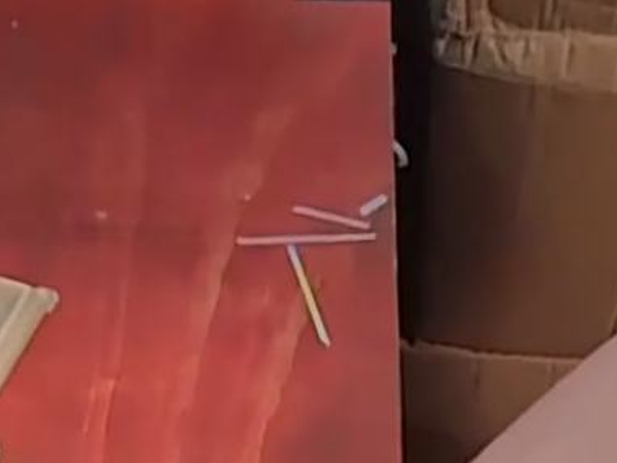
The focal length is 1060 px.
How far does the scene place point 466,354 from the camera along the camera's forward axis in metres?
0.928

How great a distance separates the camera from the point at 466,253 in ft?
2.622

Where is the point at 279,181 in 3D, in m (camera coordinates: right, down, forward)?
(-0.014, -0.024, 0.527)

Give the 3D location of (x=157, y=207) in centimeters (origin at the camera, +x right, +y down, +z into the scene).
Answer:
(-7.5, -1.1, 52.1)

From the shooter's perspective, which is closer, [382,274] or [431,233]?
[382,274]

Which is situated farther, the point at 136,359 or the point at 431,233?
the point at 431,233

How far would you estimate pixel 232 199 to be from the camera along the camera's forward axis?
52.2 cm

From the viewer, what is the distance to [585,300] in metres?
0.831

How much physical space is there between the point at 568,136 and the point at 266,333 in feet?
1.070

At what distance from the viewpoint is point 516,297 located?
830mm

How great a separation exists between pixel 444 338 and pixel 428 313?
0.054 meters

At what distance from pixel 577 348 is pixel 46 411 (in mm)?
548

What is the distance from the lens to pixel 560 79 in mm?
693

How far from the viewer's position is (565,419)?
346mm

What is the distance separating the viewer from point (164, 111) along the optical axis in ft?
1.835

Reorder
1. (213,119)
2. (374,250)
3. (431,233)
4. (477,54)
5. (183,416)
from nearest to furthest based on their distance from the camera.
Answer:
(183,416) → (374,250) → (213,119) → (477,54) → (431,233)

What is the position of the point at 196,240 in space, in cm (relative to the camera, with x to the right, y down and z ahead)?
(-5.4, 0.5, 50.7)

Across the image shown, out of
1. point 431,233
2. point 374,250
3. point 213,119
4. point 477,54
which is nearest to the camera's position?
point 374,250

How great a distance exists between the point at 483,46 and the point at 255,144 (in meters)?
0.212

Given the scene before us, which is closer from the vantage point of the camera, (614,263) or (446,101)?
(446,101)

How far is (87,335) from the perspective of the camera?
1.550 feet

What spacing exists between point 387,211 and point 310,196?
38 millimetres

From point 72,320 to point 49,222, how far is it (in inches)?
2.51
